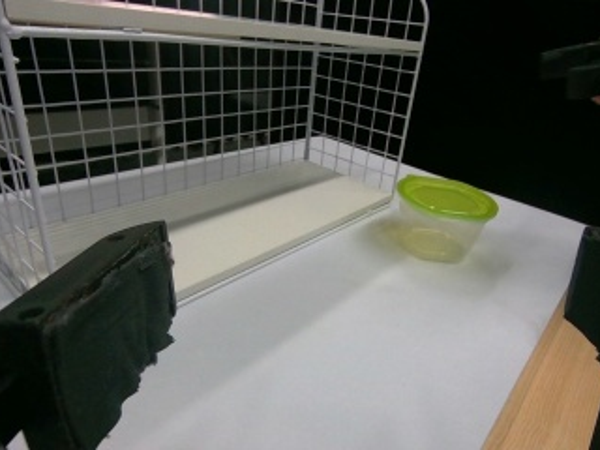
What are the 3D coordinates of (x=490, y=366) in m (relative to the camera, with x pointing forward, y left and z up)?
(0.285, -0.139, -0.103)

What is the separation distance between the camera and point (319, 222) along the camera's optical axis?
441 millimetres

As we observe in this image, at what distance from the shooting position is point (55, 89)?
1.571 ft

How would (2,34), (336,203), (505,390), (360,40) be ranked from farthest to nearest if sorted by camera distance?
(336,203) → (360,40) → (505,390) → (2,34)

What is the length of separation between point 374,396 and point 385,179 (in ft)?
1.377

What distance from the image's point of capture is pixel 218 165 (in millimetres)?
603

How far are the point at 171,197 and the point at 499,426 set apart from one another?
1.224ft

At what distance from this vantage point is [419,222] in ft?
1.288

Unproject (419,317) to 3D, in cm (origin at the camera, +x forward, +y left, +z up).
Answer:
(33.0, -9.9, -7.7)

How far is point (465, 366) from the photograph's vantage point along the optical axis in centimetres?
28.4

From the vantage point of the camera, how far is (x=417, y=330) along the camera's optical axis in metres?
0.314

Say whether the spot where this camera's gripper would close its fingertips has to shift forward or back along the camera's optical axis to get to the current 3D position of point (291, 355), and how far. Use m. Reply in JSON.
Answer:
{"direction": "forward", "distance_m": 0.169}

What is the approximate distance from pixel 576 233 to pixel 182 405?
0.520m

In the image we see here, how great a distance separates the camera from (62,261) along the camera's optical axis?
0.332 metres

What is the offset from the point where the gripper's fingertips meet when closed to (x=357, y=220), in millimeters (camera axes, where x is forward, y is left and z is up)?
(363, -49, 13)

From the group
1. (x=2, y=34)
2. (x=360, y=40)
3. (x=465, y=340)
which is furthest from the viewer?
(x=360, y=40)

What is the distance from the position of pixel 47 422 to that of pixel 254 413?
0.650 ft

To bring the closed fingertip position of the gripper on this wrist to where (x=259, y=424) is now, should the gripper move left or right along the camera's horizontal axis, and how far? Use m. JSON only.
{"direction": "left", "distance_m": 0.041}

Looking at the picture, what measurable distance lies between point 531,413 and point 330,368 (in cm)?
14.2

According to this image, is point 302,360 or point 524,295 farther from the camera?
point 524,295

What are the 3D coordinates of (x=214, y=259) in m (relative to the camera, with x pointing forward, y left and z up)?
(0.359, 0.073, -0.030)

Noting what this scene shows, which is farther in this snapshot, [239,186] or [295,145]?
[295,145]

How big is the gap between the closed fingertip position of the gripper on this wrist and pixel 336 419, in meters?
0.166

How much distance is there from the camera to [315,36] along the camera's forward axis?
31.9 cm

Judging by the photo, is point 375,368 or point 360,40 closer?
point 375,368

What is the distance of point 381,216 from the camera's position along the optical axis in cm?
49.8

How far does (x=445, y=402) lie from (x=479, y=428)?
24 mm
